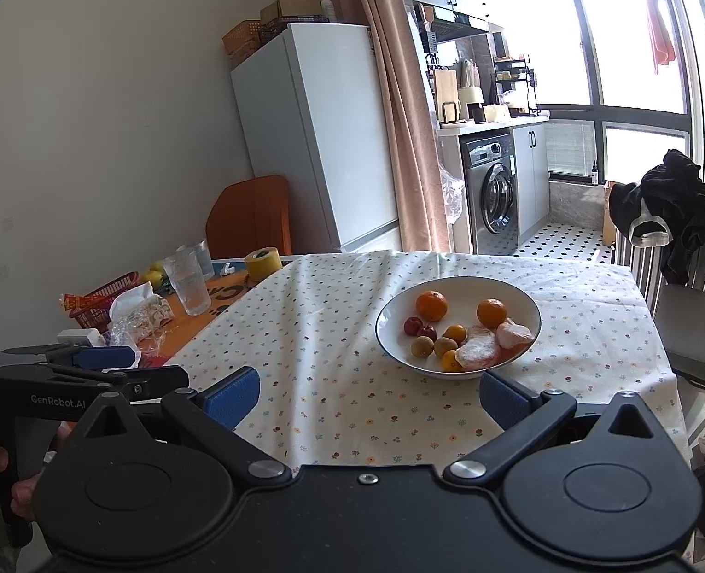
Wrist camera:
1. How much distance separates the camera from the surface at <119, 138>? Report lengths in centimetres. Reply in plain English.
The distance between the lens and the surface at <119, 138> is 109.8 centimetres.
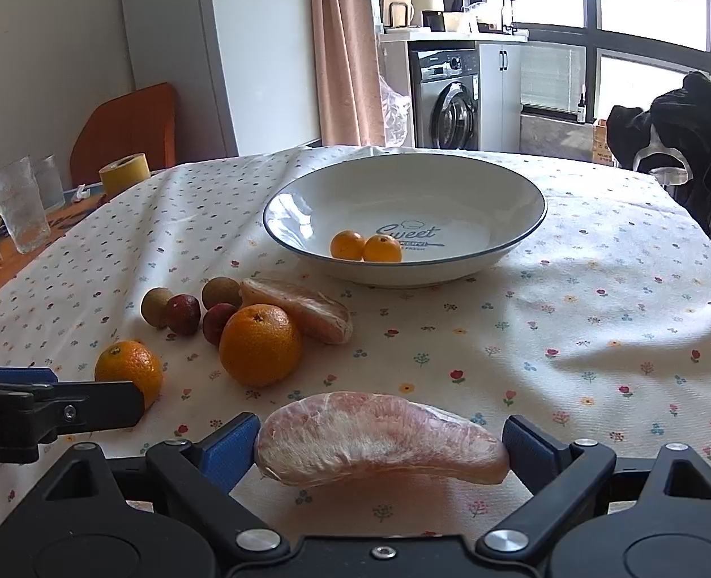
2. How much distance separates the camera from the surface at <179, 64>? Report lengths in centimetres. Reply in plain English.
The distance between the lens and the surface at <179, 64> is 103.2 centimetres.
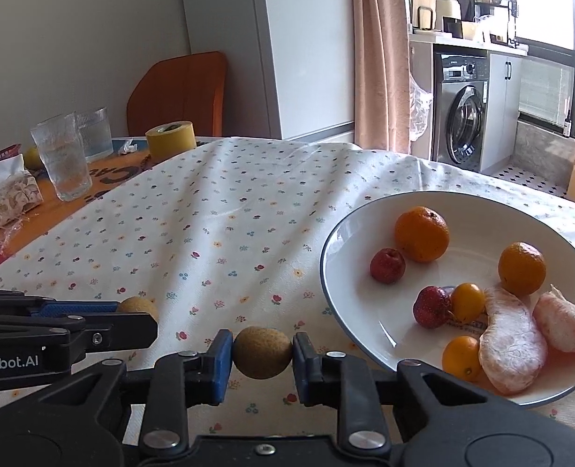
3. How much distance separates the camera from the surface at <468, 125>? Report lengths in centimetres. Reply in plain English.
The distance between the lens and the surface at <468, 125> is 168.4 centimetres.
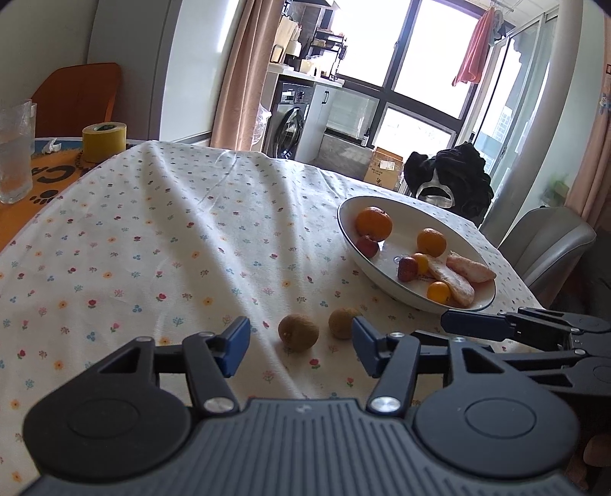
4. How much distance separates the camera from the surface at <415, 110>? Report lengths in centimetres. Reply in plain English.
The distance between the lens and the surface at <415, 110> is 237.0 centimetres.
